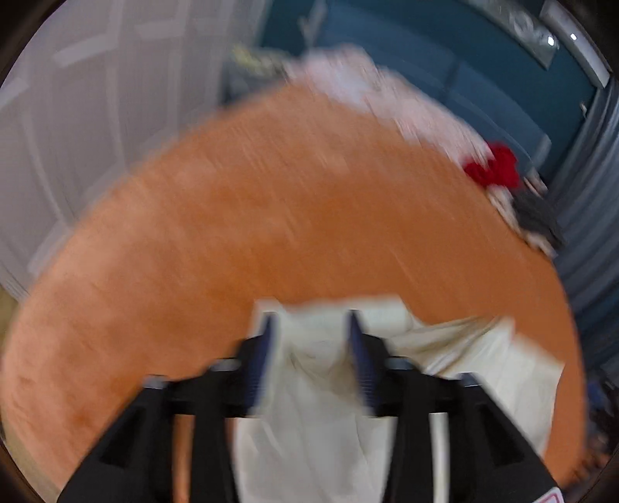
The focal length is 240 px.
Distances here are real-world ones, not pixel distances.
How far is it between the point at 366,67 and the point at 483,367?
4.507 feet

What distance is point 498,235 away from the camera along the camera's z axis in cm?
69.4

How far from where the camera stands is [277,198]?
43.2cm

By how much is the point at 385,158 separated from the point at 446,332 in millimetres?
582

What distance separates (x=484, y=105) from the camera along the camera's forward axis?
1048 mm

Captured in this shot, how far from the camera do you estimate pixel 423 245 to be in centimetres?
48.2

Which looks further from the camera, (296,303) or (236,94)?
(236,94)

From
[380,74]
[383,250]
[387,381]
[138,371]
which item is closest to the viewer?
[387,381]

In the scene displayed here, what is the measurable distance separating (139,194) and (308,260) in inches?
12.87

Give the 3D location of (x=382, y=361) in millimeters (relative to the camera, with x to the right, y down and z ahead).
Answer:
(26, 37, 80)

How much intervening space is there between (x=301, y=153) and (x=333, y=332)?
1.484 ft

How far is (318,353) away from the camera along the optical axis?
271 millimetres

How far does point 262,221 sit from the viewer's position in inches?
15.18

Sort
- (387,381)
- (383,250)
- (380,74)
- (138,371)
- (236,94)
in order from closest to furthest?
(387,381), (138,371), (383,250), (380,74), (236,94)

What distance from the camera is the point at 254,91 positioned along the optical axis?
1272 millimetres

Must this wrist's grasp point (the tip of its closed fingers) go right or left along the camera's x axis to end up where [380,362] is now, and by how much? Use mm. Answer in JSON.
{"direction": "right", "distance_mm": 26}

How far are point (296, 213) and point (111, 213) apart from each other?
13.29 inches

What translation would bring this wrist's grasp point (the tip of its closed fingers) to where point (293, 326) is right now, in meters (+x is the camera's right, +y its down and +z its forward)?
(-0.020, 0.043, 0.145)

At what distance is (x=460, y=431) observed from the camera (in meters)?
0.046

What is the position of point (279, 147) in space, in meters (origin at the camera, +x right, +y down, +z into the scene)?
(-0.080, -0.281, 0.551)

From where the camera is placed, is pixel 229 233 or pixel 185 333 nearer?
pixel 185 333

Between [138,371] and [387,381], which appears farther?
[138,371]

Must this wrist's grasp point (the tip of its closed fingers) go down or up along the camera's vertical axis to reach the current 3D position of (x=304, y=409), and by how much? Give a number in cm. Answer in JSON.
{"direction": "down", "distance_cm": 13.3}

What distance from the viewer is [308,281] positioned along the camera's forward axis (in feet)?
1.134

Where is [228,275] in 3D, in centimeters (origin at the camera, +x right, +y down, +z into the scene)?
(-11.1, 2.1, 31.0)

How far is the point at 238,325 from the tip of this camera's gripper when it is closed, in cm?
17.5

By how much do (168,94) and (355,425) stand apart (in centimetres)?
146.3
